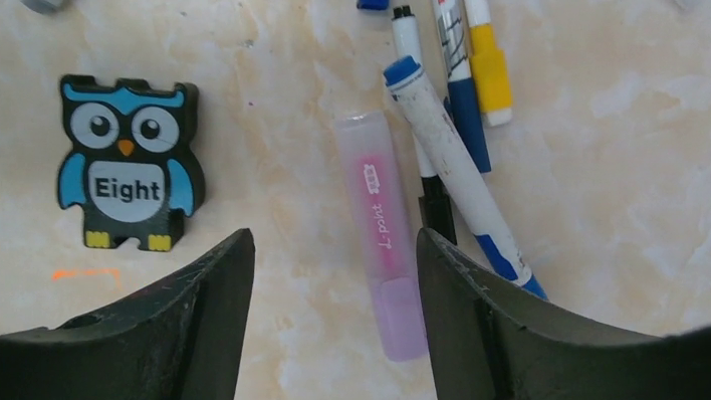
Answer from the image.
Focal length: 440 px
Operator: how far r the fingers from the pink highlighter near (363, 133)
1: 3.4 centimetres
2: 8.5 centimetres
3: 5.4 centimetres
Robot: 3: 5.4 centimetres
